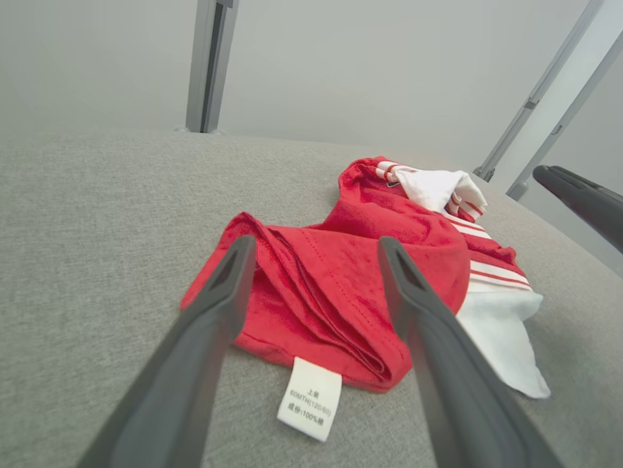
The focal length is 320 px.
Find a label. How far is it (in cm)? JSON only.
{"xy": [309, 398], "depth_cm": 14.6}
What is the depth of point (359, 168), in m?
0.308
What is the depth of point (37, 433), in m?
0.110
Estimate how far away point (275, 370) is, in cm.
15.9
